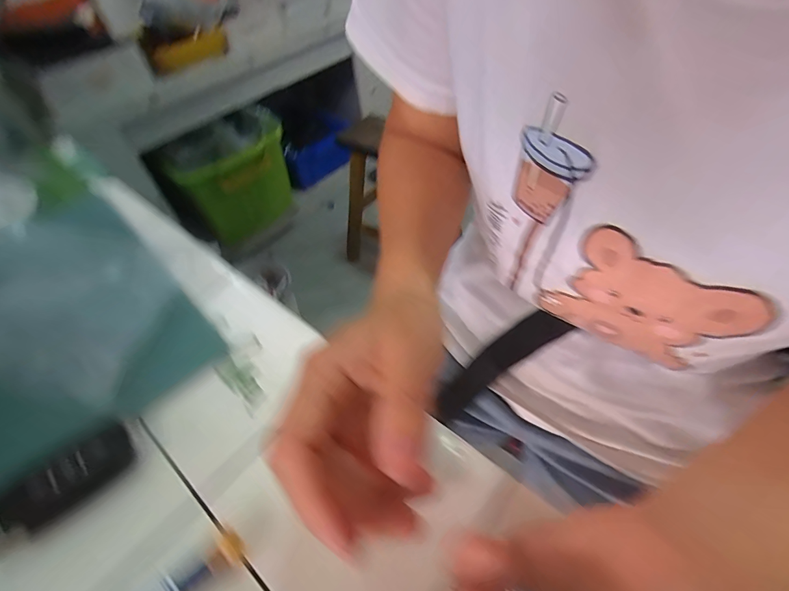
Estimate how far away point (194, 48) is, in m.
1.087
